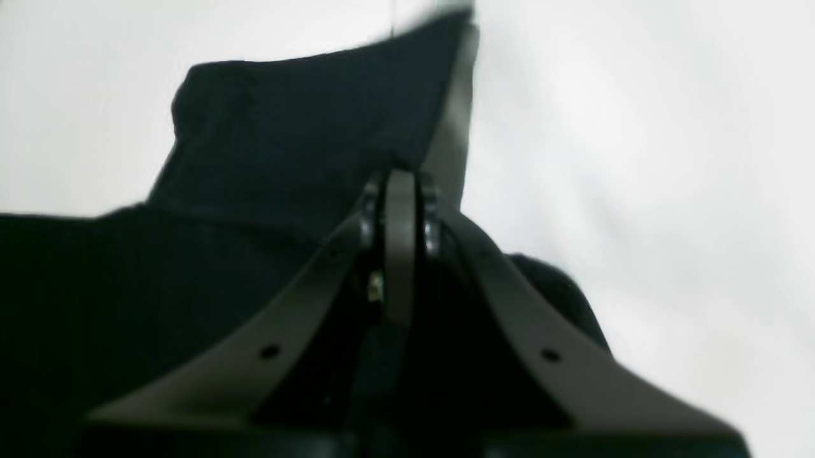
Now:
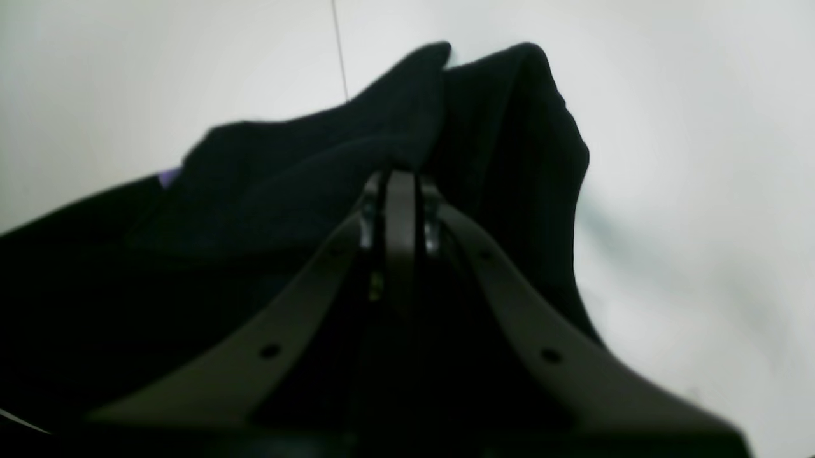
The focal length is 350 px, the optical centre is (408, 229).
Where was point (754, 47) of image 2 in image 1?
out of view
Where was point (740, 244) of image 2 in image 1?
out of view
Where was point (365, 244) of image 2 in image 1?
on the gripper
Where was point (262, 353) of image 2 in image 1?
on the gripper
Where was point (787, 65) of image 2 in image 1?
out of view
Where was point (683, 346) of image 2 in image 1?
out of view
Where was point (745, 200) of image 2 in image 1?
out of view
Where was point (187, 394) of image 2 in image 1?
on the gripper
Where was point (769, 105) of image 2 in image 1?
out of view
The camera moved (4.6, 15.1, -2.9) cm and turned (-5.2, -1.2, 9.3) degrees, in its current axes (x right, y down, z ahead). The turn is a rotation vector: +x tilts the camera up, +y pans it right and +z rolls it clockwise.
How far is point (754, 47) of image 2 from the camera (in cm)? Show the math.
Same point in image 1: out of view, so can't triangulate
Estimated depth ≈ 16.1 cm
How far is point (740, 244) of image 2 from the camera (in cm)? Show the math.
Same point in image 1: out of view, so can't triangulate
Estimated depth ≈ 16.8 cm
